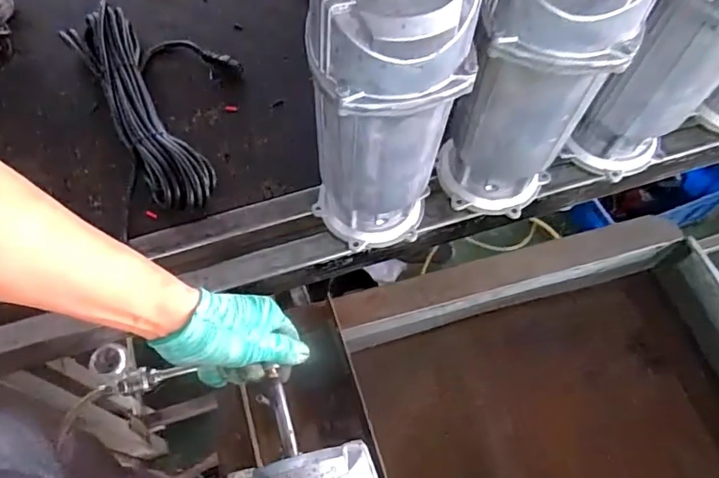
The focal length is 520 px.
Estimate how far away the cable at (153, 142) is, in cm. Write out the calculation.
Endpoints: (103, 0), (173, 211)
True size ≈ 29.2 cm
Size in pixels = √((173 - 103)² + (211 - 0)²) = 222 px
Depth = focal length · true size / size in pixels = 520 · 29.2 / 222 = 68.4 cm
